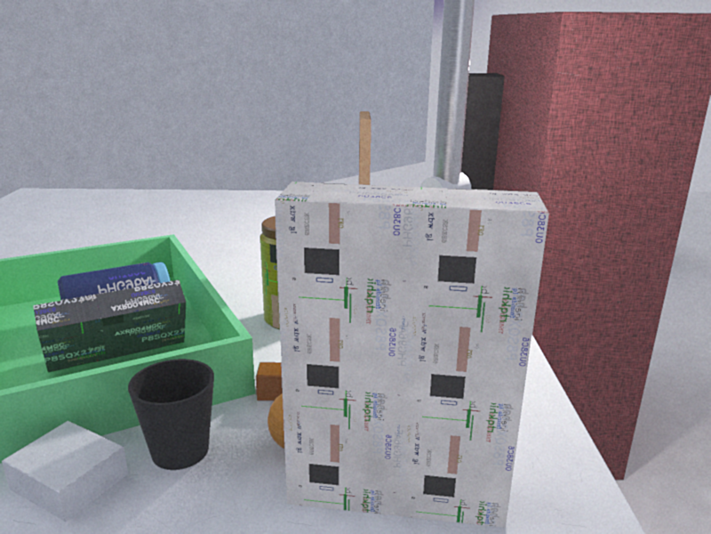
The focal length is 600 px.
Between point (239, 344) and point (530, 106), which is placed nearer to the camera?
point (239, 344)

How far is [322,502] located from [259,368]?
0.200 metres

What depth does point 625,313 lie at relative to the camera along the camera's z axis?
167.6 cm

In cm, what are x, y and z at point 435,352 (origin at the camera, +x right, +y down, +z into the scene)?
(6.2, 6.7, 46.9)

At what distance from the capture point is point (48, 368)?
737 millimetres

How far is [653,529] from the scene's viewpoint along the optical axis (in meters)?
1.719

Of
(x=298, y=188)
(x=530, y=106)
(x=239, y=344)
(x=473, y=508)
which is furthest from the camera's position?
(x=530, y=106)

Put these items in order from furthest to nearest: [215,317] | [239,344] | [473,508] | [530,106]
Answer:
[530,106] → [215,317] → [239,344] → [473,508]

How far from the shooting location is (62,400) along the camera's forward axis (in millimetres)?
603

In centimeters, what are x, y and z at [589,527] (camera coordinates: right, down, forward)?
(20.5, 22.8, 52.7)

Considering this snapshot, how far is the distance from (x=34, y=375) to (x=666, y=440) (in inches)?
80.83

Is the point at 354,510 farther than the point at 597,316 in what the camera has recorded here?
No

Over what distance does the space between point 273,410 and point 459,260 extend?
0.270m

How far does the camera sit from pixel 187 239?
1204 mm

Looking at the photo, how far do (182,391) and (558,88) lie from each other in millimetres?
1198

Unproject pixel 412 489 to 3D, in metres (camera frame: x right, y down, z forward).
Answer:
(0.050, 0.193, 0.522)

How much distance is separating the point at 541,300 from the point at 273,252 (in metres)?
1.062

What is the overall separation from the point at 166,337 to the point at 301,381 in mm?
358

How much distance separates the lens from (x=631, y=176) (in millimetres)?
1529

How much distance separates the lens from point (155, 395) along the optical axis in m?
0.612

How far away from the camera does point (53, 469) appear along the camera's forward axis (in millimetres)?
539

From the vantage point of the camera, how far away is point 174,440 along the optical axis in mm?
569
